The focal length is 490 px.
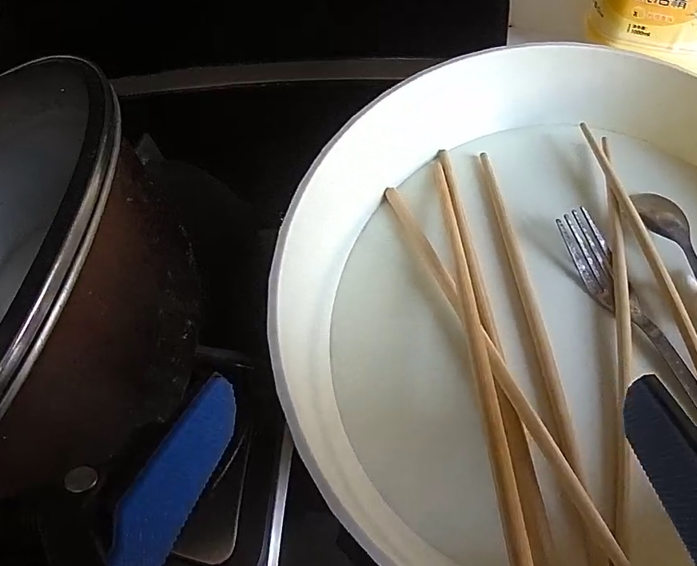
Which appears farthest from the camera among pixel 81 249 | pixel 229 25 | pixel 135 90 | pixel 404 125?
pixel 135 90

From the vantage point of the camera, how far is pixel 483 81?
0.241m

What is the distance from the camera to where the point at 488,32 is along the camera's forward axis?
306 mm

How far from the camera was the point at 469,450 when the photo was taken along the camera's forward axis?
0.645 ft

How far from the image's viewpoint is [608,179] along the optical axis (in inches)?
9.19

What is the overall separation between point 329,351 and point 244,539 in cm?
10.4

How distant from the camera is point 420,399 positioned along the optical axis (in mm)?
211

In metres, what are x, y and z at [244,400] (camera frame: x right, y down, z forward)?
(-0.045, 0.049, 0.200)

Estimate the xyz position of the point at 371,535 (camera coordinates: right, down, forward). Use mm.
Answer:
(4, 79, 140)

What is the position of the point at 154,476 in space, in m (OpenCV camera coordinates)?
(-0.035, 0.035, 0.078)

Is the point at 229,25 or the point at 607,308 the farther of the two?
the point at 229,25

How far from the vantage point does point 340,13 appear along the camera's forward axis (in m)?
0.316

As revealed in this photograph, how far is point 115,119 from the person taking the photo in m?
0.143

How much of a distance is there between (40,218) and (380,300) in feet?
0.658

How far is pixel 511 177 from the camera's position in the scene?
0.841ft

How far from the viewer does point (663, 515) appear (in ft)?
0.537

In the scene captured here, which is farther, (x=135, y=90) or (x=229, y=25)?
(x=135, y=90)

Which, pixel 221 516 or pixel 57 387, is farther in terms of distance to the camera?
pixel 221 516

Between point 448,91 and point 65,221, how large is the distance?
0.650 feet

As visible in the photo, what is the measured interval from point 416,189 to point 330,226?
6.2cm

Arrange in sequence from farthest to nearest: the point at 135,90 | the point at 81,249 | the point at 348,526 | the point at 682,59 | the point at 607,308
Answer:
the point at 135,90, the point at 682,59, the point at 607,308, the point at 348,526, the point at 81,249

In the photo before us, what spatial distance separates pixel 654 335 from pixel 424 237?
0.409 ft

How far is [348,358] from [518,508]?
0.101 m
